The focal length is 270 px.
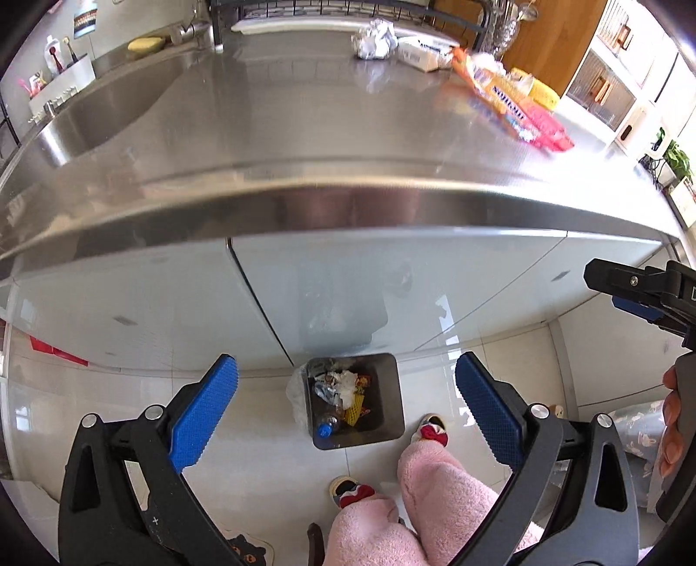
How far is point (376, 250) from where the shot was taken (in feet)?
0.74

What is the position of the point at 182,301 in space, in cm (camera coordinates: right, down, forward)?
(-18.9, 2.3, 26.3)

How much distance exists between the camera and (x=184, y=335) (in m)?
0.39

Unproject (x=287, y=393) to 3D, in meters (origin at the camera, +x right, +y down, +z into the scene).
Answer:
(-0.156, 0.292, 0.638)

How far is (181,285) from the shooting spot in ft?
0.76

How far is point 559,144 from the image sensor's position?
18.7cm

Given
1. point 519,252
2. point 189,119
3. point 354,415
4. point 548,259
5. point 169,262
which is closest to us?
point 189,119

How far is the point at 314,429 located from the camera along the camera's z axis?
1.777 feet

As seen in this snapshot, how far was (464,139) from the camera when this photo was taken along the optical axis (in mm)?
163

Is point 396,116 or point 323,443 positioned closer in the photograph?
point 396,116

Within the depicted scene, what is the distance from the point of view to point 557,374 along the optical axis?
2.967ft

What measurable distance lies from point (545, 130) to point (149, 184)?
13.94 inches

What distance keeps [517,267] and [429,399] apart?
2.187ft

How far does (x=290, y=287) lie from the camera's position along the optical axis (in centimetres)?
26.8

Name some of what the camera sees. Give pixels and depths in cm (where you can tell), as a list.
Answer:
- steel counter [304,130]: 14.3 cm
- grey square trash bin [391,392]: 56.3 cm
- blue-capped bottle [324,428]: 54.3 cm
- sink [100,113]
- crumpled foil ball [373,39]

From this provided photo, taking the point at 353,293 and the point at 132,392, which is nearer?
the point at 353,293

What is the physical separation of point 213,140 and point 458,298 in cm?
37.4

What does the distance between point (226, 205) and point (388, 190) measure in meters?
0.08
